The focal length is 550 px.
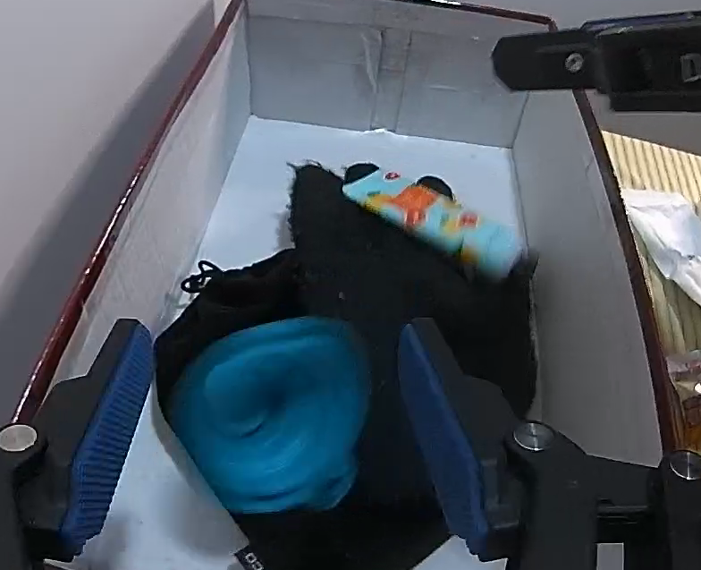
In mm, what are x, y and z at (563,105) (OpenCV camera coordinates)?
(110, -86, 253)

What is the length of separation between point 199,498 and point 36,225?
0.126m

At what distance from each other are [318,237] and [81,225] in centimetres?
10.6

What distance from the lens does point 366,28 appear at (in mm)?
295

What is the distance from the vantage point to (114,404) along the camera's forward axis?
0.305 feet

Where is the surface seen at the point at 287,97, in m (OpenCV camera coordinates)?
(-0.040, -0.121, 0.341)

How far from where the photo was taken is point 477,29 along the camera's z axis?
0.288 metres

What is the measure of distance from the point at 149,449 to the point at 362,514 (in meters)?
0.094

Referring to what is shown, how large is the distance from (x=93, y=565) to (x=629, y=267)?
8.99 inches

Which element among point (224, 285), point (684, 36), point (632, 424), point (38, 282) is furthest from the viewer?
point (224, 285)

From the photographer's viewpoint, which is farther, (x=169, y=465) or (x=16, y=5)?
(x=169, y=465)

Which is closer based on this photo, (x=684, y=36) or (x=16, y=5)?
(x=684, y=36)

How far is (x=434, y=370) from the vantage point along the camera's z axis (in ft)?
0.339

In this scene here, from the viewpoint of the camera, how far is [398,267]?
0.846 feet

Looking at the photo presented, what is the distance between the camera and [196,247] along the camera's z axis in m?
0.281

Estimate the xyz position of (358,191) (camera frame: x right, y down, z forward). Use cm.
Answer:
(0.5, -5.0, 29.3)

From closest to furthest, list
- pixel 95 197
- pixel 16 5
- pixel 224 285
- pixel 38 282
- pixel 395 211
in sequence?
1. pixel 16 5
2. pixel 38 282
3. pixel 95 197
4. pixel 224 285
5. pixel 395 211

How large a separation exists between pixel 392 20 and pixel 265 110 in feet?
0.358

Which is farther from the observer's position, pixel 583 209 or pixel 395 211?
pixel 395 211

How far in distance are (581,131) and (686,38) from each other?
5.61 inches

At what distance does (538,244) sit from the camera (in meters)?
0.282

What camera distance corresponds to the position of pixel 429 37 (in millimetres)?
296

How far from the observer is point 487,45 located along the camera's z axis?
295 millimetres
